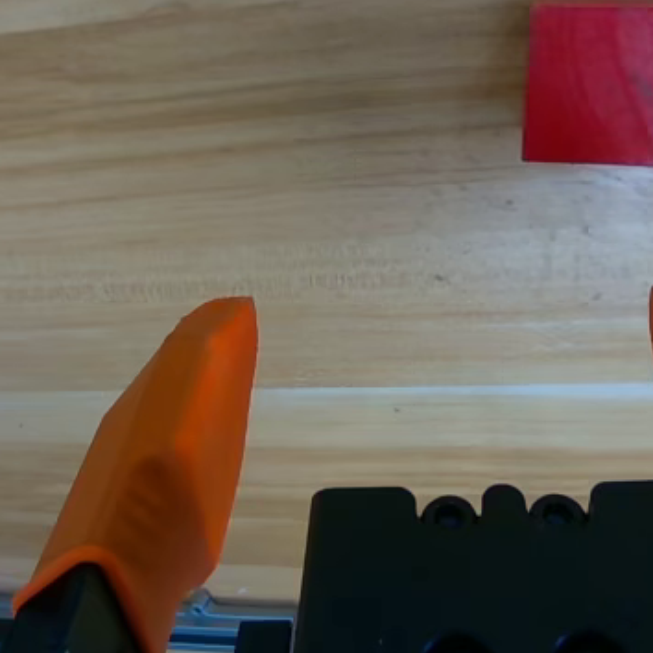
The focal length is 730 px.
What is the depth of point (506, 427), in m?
0.276
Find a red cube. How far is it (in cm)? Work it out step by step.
Position in the image: (609, 61)
Opposite edges: (605, 162), (612, 2)
Size in pixels = √((612 − 605)² + (162 − 2)²) = 160 px
Actual size ≈ 4.0 cm
Distance = focal length × actual size / size in pixels = 730 × 4.0 / 160 = 18.2 cm
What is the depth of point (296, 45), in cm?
23.1
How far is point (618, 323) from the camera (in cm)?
25.3
